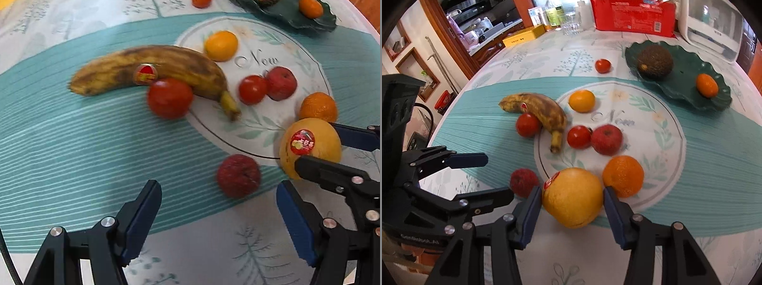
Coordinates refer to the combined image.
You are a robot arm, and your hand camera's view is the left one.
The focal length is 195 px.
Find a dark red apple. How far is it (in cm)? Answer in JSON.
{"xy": [237, 175], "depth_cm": 13.0}
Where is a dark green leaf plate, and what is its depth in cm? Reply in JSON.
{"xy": [281, 11], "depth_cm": 26.1}
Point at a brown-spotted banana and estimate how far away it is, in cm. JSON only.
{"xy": [151, 70], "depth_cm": 14.5}
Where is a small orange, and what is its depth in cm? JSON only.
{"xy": [310, 7], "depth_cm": 25.7}
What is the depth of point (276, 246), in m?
0.14
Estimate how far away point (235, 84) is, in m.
0.19
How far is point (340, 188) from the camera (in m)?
0.10
